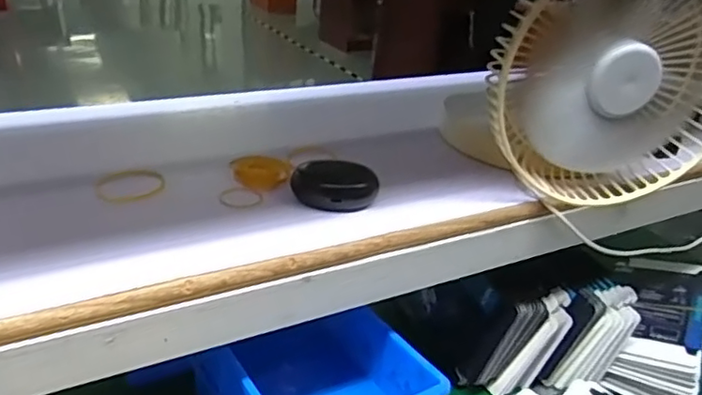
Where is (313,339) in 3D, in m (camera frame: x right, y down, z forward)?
(-0.034, 0.131, 0.563)

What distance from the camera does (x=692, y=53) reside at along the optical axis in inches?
19.37

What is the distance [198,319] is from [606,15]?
37.6cm

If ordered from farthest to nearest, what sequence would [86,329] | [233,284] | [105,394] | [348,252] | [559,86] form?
[105,394] → [559,86] → [348,252] → [233,284] → [86,329]

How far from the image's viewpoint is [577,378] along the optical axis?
0.627 metres

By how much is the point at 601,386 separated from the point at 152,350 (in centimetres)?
47.2

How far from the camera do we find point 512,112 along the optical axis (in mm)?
495

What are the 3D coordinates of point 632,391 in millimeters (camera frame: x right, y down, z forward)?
(289, 200, 625)

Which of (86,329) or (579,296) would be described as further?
(579,296)

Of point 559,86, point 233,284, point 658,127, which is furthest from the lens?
point 658,127

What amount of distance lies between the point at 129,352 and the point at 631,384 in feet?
1.667

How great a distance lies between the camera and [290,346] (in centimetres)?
54.7

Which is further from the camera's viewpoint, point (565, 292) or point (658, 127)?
point (565, 292)

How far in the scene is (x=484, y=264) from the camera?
50.3cm

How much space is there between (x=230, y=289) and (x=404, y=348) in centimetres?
17.1

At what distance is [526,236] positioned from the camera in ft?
1.657

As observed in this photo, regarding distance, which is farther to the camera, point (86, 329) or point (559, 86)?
point (559, 86)

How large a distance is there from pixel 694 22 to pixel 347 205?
30.0 centimetres

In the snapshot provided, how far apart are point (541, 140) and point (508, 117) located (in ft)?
0.106

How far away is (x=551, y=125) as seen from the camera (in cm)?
49.0

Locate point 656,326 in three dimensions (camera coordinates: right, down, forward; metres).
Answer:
(0.333, 0.142, 0.666)

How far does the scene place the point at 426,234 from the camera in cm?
44.1

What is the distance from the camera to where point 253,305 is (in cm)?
40.4
